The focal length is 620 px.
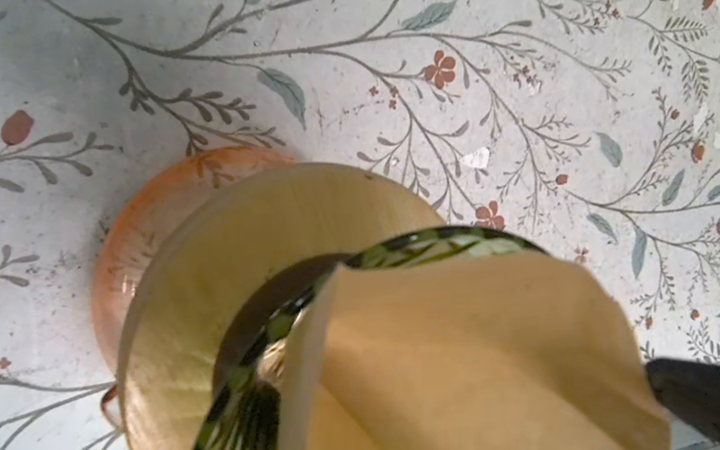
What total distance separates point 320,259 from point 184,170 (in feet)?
0.315

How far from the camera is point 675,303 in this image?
1.270ft

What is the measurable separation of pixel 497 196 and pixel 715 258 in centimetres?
18.9

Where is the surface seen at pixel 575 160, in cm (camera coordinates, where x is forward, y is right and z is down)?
(32.3, 11.4, -3.1)

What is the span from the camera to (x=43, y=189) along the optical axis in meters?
0.219

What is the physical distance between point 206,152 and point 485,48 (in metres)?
0.134

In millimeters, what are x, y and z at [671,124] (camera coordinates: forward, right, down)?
(348, 178, -53)

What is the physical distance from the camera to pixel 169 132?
232 millimetres

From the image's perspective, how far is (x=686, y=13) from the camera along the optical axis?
1.100ft

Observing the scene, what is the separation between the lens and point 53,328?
23.0 cm

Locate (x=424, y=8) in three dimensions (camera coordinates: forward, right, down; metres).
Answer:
(0.267, 0.028, -0.086)

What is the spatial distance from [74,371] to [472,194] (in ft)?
0.599

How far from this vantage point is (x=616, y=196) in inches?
13.45

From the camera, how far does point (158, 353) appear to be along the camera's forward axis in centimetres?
14.5

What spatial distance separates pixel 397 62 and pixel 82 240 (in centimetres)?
13.9

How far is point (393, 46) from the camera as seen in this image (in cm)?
26.4

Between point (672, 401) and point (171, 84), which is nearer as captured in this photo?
point (672, 401)

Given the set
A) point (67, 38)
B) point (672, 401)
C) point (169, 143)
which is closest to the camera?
point (672, 401)

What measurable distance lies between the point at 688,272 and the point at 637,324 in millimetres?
49

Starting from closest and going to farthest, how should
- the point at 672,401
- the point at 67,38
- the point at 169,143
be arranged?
the point at 672,401, the point at 67,38, the point at 169,143

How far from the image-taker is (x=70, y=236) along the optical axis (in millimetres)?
226

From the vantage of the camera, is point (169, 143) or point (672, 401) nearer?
point (672, 401)
